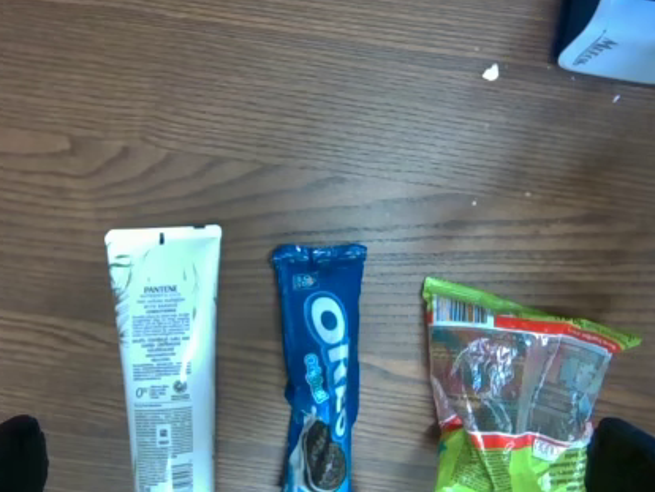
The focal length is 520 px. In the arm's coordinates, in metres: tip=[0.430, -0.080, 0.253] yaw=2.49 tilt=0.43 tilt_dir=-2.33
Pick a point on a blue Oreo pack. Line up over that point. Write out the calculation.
Blue Oreo pack: at (318, 272)
Where the gripper would land: (289, 308)
Gap right in the picture ≈ 0.019 m
Gap up in the picture ≈ 0.023 m
Picture right, in the arm's axes = (cos(yaw), sin(yaw)) = (cos(2.49), sin(2.49)) = (-0.795, 0.606)
Picture up, in the arm's axes = (-sin(yaw), cos(yaw)) = (-0.606, -0.795)
Move = gap right × picture right + gap up × picture up = 0.019 × (-0.795, 0.606) + 0.023 × (-0.606, -0.795) = (-0.029, -0.007) m
New position = tip + move = (0.430, -0.080) + (-0.029, -0.007) = (0.401, -0.087) m
Distance to move = √((-0.029)² + (-0.007)²) = 0.030 m
Lined up before moving (within 0.02 m)? 0.030 ≥ 0.02, so no
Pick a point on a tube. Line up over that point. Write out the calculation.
Tube: at (165, 258)
Where the gripper would land: (289, 308)
Gap right in the picture ≈ -0.081 m
Gap up in the picture ≈ 0.031 m
Picture right, in the arm's axes = (cos(yaw), sin(yaw)) = (cos(2.49), sin(2.49)) = (-0.795, 0.606)
Picture up, in the arm's axes = (-sin(yaw), cos(yaw)) = (-0.606, -0.795)
Move = gap right × picture right + gap up × picture up = -0.081 × (-0.795, 0.606) + 0.031 × (-0.606, -0.795) = (0.046, -0.074) m
New position = tip + move = (0.430, -0.080) + (0.046, -0.074) = (0.476, -0.154) m
Distance to move = √(0.046² + (-0.074)²) = 0.087 m
Lined up before moving (within 0.02 m)? 0.087 ≥ 0.02, so no
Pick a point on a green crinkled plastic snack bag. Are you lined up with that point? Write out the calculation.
Green crinkled plastic snack bag: at (519, 359)
Where the gripper would land: (289, 308)
Gap right in the picture ≈ 0.146 m
Gap up in the picture ≈ -0.030 m
Picture right, in the arm's axes = (cos(yaw), sin(yaw)) = (cos(2.49), sin(2.49)) = (-0.795, 0.606)
Picture up, in the arm's axes = (-sin(yaw), cos(yaw)) = (-0.606, -0.795)
Move = gap right × picture right + gap up × picture up = 0.146 × (-0.795, 0.606) + (-0.030) × (-0.606, -0.795) = (-0.098, 0.112) m
New position = tip + move = (0.430, -0.080) + (-0.098, 0.112) = (0.332, 0.032) m
Distance to move = √((-0.098)² + 0.112²) = 0.149 m
Lined up (within 0.02 m)? 0.149 ≥ 0.02, so no
